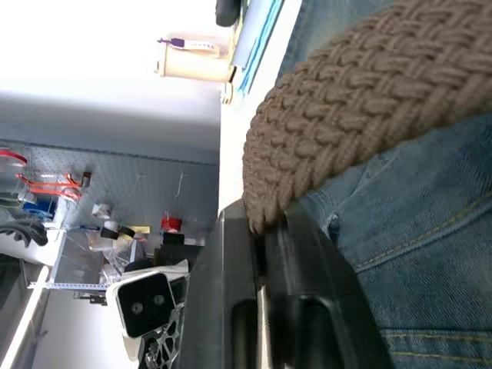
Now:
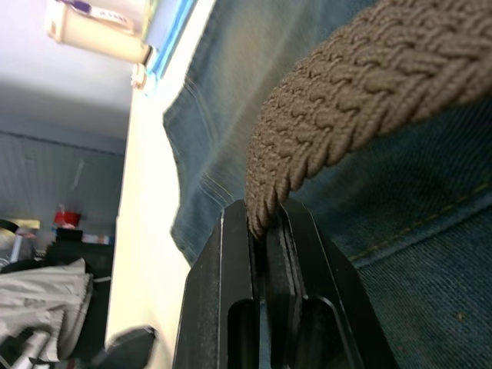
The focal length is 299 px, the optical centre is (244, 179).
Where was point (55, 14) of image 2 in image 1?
[159, 54]
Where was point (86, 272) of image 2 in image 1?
[189, 271]
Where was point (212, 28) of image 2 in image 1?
[294, 46]
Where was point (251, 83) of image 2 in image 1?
hidden
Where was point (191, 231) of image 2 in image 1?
hidden
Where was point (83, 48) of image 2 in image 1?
[180, 76]
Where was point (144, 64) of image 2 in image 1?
[231, 83]
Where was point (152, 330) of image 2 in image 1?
hidden
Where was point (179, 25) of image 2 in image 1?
[262, 45]
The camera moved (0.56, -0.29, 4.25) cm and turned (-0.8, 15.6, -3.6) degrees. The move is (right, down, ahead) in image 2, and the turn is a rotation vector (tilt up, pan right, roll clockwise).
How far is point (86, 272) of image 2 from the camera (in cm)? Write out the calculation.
In image 1: (189, 271)
Lens distortion: small
With the camera's turn undone = (189, 271) rotated by (0.8, -15.6, 3.6) degrees = (92, 268)
Disparity in x = 92 − 86 = 6 px, too small to triangulate
Depth ≈ 105.8 cm
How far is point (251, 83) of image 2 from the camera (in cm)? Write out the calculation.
In image 1: hidden, so can't triangulate
Depth ≈ 20.7 cm
